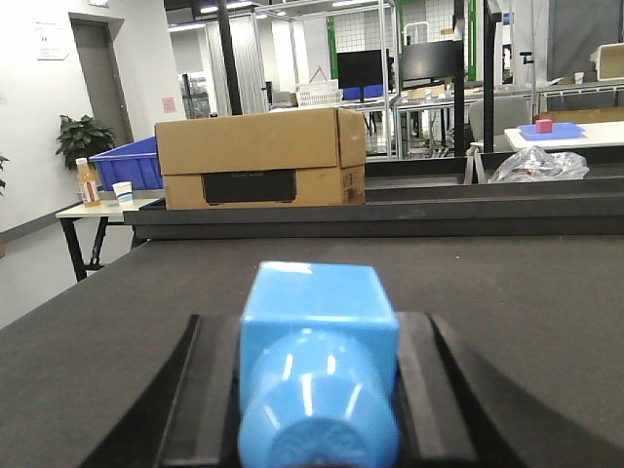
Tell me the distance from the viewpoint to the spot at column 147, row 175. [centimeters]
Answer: The spot at column 147, row 175 appears at a camera distance of 194.0 centimetres.
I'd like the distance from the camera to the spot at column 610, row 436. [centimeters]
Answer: From the viewpoint of this photo, the spot at column 610, row 436 is 46.4 centimetres away.
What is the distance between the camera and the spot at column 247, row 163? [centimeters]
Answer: The z-distance from the camera to the spot at column 247, row 163 is 114.9 centimetres.
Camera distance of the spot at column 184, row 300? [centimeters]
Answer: Looking through the camera, the spot at column 184, row 300 is about 88.5 centimetres away.
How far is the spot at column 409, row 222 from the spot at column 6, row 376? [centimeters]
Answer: Taking depth into account, the spot at column 409, row 222 and the spot at column 6, row 376 are 77.3 centimetres apart.
